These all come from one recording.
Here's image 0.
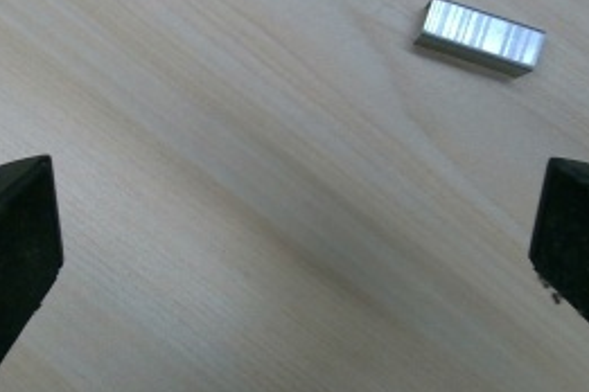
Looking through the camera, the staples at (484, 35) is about 14.3 centimeters away.
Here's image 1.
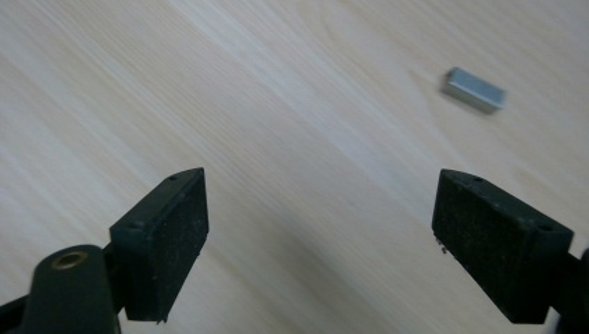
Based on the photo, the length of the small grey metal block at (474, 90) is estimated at 3.7 centimeters.
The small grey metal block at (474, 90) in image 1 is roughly 1.5 centimeters across.
